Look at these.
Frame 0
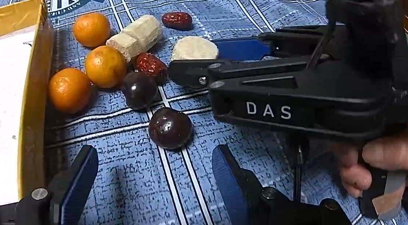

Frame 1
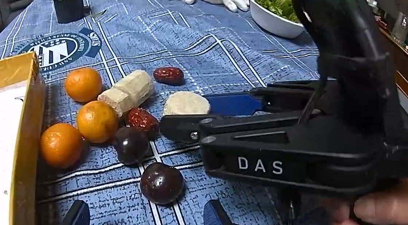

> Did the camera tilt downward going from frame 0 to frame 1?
No.
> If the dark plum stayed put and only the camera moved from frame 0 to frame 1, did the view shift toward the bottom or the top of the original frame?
The top.
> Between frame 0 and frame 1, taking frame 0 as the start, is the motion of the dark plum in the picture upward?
No.
